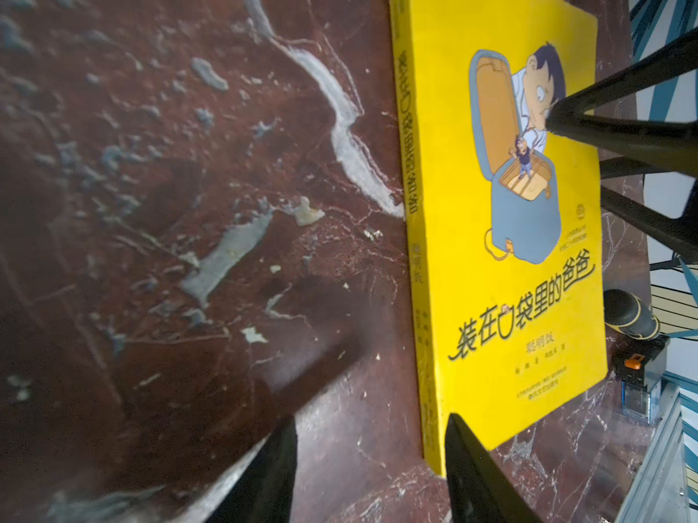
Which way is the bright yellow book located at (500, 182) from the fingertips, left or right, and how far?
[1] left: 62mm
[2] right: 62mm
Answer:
2
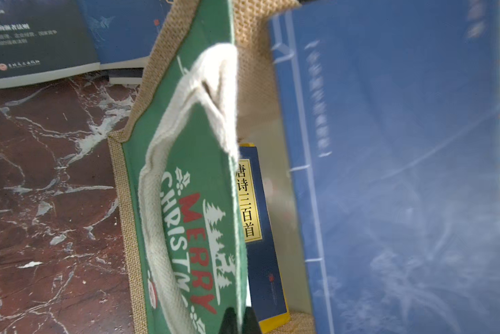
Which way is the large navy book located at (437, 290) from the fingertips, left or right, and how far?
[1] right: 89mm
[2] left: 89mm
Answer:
1
